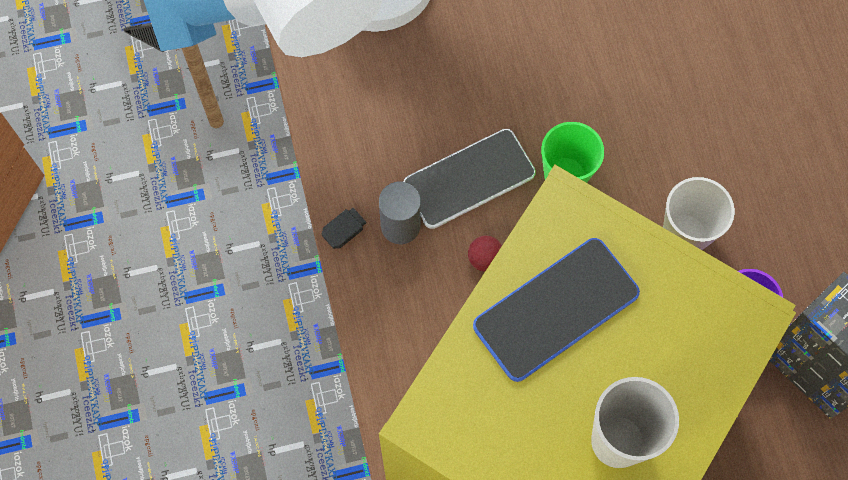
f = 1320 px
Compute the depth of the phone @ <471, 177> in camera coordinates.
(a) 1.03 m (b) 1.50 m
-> (b) 1.50 m
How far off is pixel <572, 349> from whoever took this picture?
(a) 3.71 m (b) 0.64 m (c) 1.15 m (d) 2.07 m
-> (c) 1.15 m
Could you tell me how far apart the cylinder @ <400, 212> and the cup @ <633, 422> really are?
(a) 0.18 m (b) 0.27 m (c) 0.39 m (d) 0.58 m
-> (c) 0.39 m
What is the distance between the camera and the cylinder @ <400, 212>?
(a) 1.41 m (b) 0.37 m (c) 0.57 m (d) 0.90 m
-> (a) 1.41 m
